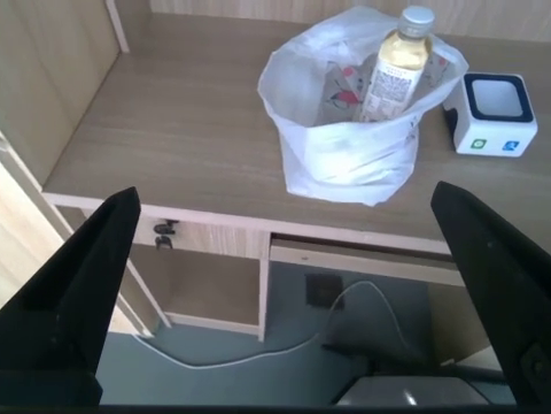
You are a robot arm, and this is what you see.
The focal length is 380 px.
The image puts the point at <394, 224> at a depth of 0.50 metres.
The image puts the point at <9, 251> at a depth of 0.64 metres.
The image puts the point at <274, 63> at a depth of 0.61 metres.
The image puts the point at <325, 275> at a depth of 1.23 metres.
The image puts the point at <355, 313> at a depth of 1.16 metres.
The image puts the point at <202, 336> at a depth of 1.09 metres.
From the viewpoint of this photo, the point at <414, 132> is 0.50 metres away.
